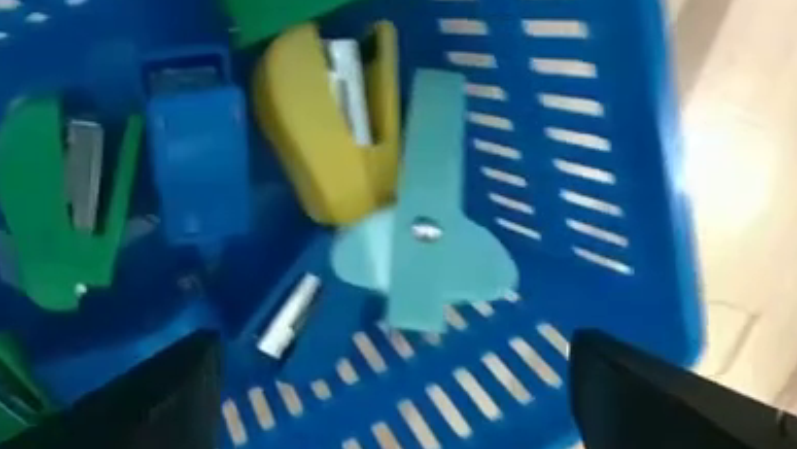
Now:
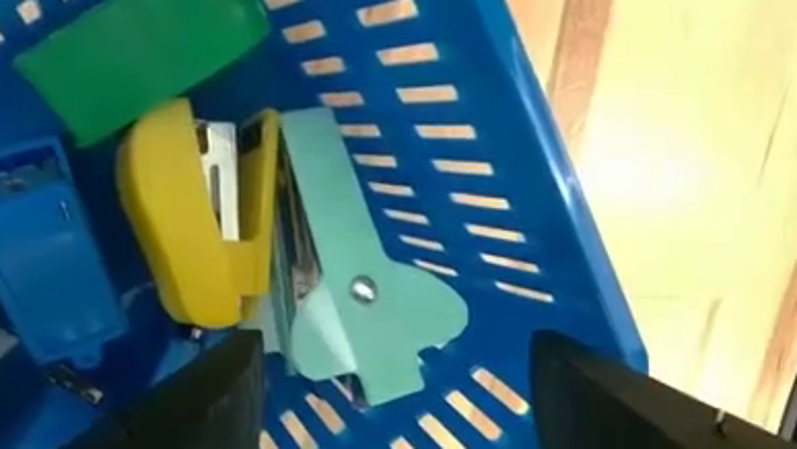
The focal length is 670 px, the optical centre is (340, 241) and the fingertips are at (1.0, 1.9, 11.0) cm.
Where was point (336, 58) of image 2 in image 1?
[479, 21]
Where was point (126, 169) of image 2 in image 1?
[263, 81]
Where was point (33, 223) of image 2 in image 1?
[202, 118]
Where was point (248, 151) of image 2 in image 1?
[372, 62]
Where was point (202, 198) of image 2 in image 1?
[333, 108]
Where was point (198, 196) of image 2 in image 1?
[330, 105]
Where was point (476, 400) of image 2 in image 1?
[511, 366]
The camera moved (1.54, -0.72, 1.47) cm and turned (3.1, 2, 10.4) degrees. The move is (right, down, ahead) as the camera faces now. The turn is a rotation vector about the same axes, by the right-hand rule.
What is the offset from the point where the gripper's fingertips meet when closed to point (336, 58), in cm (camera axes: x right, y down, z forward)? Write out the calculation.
In image 1: (479, 21)
Lens distortion: small
Without the rotation = (479, 21) rotated by (-3.1, -2, -10.4) degrees = (415, 43)
Parallax in x = 415 - 336 = 79 px
Pixels from centre = 415 - 340 = 75 px
Depth = (focal length × move right - pixels from centre × move ahead) / parallax = (670 × 1.54 - 75 × 1.47) / 79 = (1031.8 - 110.25) / 79 = 921.55 / 79 = 11.7 cm
Right of the camera = (x - centre x) × depth / focal length = (336 - 340) × 11.7 / 670 = -0.1 cm
Down from the camera = (y - centre y) × depth / focal length = (58 - 241) × 11.7 / 670 = -3.2 cm
From the fingertips = (right, down, depth) - fingertips = (-0.1, -3.2, 11.7) - (1.0, 1.9, 11.0) = (-1.1, -5.1, 0.7) cm
Between the fingers? no
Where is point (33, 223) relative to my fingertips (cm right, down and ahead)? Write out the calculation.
In image 1: (202, 118)
Lens distortion: small
Without the rotation = (202, 118) rotated by (-3.1, -2, -10.4) degrees = (162, 183)
Parallax in x = 162 - 33 = 129 px
Pixels from centre = 162 - 340 = -178 px
Depth = (focal length × move right - pixels from centre × move ahead) / parallax = (670 × 1.54 - (-178) × 1.47) / 129 = (1031.8 - (-261.66)) / 129 = 1293.46 / 129 = 10.0 cm
Right of the camera = (x - centre x) × depth / focal length = (33 - 340) × 10.0 / 670 = -4.6 cm
Down from the camera = (y - centre y) × depth / focal length = (223 - 241) × 10.0 / 670 = -0.3 cm
From the fingertips = (right, down, depth) - fingertips = (-4.6, -0.3, 10.0) - (1.0, 1.9, 11.0) = (-5.6, -2.2, -1.0) cm
Between the fingers? no
